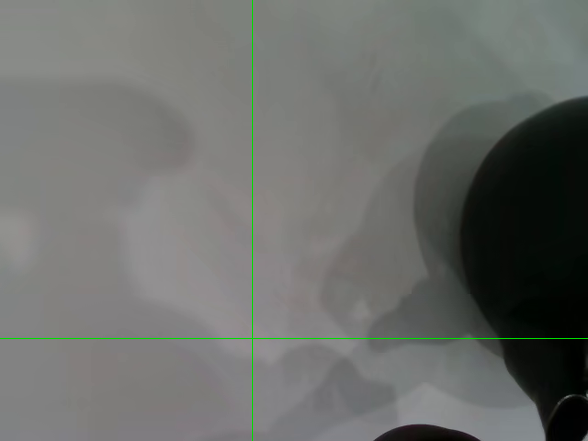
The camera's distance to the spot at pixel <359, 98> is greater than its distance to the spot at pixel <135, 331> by 5.8 cm.
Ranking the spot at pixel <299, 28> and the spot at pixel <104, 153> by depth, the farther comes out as the spot at pixel <299, 28>.
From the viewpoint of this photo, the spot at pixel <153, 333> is 22.5 cm away.
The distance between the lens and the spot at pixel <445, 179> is 28.7 cm.
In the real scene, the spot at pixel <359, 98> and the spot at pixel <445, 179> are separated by 6.0 cm, point to point.
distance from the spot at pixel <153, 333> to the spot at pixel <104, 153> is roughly 7.7 cm
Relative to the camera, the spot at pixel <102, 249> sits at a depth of 22.6 cm.
